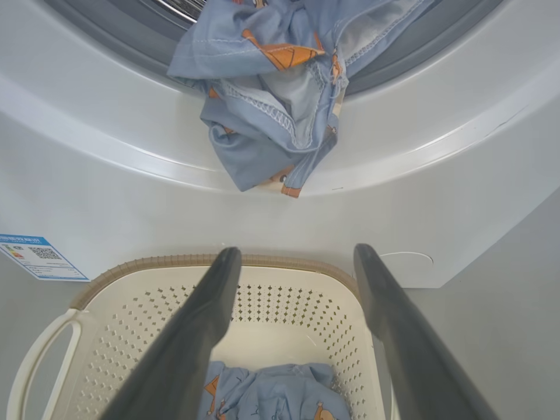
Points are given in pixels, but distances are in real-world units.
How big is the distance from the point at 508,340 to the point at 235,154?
0.49 metres

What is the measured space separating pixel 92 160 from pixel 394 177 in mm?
244

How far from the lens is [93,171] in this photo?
0.24 metres

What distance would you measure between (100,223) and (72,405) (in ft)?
0.53

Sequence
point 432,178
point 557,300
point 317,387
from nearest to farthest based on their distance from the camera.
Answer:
point 432,178 → point 317,387 → point 557,300

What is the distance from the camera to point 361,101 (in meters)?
0.21

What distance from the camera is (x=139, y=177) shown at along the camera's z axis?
0.800 ft

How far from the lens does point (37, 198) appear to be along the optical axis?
261 mm

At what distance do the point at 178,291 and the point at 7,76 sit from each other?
246 mm

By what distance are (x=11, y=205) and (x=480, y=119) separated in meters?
0.41

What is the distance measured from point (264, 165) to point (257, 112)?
4.4cm

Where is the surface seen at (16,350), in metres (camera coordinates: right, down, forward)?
(-0.339, 0.182, 0.384)

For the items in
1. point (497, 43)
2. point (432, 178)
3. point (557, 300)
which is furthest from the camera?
point (557, 300)

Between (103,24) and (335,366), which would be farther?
(335,366)

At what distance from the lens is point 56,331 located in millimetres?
251

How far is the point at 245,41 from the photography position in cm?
13.8

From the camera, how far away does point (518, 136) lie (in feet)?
0.67

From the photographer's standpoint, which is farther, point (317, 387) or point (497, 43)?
point (317, 387)

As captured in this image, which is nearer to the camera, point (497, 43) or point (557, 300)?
point (497, 43)

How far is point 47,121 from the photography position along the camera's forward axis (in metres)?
0.21

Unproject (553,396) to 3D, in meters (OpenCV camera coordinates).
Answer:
(0.380, 0.262, 0.356)

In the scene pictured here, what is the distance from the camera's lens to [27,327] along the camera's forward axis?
398mm

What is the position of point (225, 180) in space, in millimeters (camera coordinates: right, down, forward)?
(-48, -26, 260)
